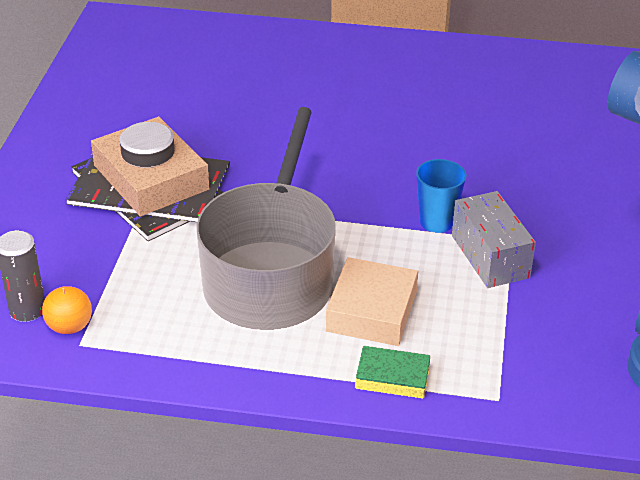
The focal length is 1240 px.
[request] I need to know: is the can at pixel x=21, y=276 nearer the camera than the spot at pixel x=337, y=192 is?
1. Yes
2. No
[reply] 1.
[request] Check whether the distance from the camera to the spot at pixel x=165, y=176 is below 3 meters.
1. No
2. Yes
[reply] 2.
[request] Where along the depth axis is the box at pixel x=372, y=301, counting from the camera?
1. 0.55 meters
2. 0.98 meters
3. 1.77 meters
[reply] 3.
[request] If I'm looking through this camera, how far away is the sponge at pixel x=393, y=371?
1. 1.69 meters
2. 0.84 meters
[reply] 1.
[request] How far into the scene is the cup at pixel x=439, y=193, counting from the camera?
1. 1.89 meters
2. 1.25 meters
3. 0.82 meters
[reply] 1.
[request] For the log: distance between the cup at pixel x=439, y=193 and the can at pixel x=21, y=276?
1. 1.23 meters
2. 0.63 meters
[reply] 2.
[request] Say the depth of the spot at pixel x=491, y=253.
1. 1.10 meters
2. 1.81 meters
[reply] 2.
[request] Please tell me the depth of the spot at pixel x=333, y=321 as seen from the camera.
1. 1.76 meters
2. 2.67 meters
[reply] 1.
